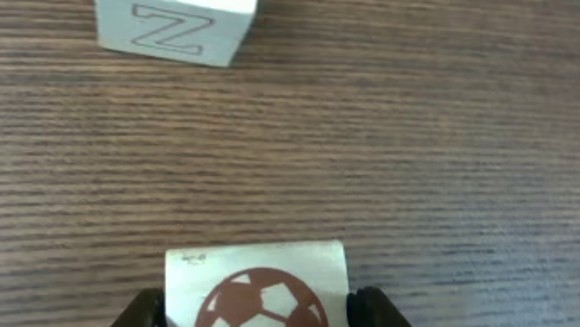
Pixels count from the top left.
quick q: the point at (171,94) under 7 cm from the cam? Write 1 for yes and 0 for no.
0
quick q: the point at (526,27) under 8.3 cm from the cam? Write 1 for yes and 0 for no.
0
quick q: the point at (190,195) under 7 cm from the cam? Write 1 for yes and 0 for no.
0
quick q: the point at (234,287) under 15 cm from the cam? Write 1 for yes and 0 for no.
1
